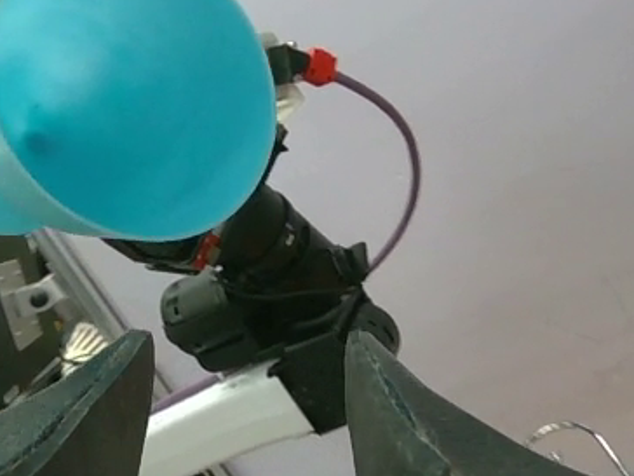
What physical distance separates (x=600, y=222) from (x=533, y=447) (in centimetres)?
28.4

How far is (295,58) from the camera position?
401mm

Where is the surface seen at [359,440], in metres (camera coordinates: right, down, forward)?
(0.008, 0.038, 0.127)

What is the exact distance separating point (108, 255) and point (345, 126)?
36.0 cm

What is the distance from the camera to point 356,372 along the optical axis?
133 millimetres

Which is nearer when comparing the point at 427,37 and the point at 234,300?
the point at 234,300

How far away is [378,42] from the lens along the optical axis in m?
0.690

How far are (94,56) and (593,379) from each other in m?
0.698

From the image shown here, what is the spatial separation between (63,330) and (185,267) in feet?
2.260

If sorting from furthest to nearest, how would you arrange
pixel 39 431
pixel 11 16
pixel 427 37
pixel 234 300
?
pixel 427 37, pixel 234 300, pixel 11 16, pixel 39 431

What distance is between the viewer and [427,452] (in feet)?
0.270

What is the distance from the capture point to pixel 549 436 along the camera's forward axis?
79.1 cm

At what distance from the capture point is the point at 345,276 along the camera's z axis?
1.447 ft

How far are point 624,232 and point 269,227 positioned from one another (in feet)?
1.474

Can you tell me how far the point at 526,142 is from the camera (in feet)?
2.248

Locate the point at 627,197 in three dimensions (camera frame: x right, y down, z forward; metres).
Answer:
(0.302, -0.039, 0.678)

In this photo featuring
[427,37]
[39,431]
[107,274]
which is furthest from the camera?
[107,274]

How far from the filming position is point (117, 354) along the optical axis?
0.124 meters

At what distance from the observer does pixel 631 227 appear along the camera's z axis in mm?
686

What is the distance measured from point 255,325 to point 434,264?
35.0cm

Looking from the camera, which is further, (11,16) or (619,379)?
(619,379)

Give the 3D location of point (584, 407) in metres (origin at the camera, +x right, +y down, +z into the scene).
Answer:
(0.298, 0.189, 0.766)

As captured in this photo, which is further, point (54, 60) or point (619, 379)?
point (619, 379)
